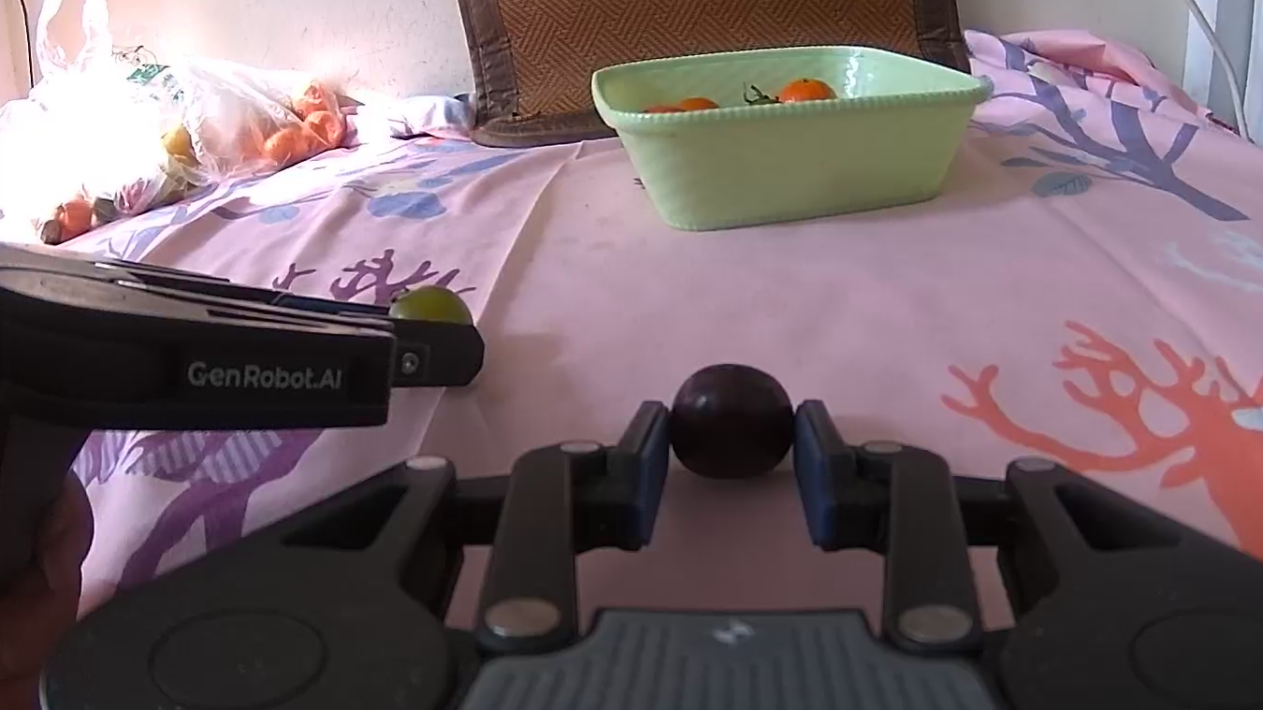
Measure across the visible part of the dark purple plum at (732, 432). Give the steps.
Real size ≈ 2.2 cm
Endpoints: (732, 364), (732, 480)
Size in the image = 480 - 364 = 116 px
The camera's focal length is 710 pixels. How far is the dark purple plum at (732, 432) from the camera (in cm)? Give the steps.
Depth = focal length · real size / size in the image = 710 · 2.2 / 116 = 13.5 cm
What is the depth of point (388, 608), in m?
0.054
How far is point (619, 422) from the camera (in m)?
0.166
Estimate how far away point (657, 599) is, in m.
0.119
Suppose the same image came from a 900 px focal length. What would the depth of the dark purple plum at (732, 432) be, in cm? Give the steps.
Depth = focal length · real size / size in the image = 900 · 2.2 / 116 = 17.1 cm
